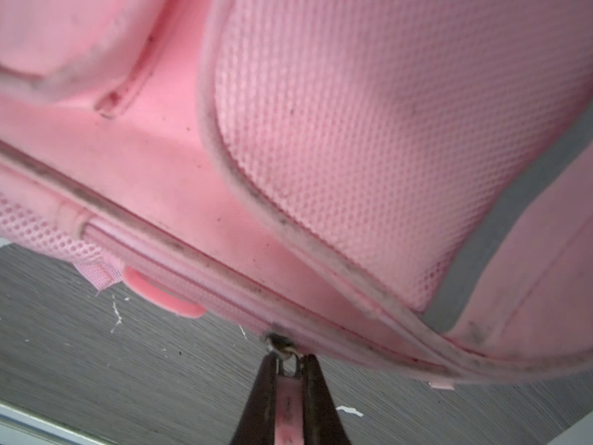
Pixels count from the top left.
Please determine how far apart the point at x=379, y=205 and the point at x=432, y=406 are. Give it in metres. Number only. 0.308
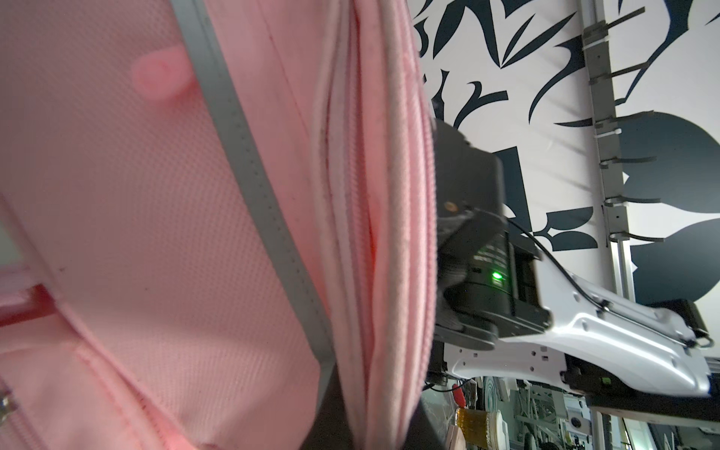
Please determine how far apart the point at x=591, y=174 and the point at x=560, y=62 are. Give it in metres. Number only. 0.228
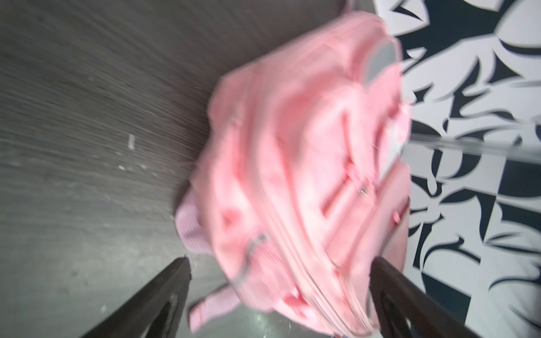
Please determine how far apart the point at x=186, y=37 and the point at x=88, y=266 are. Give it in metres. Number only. 0.165
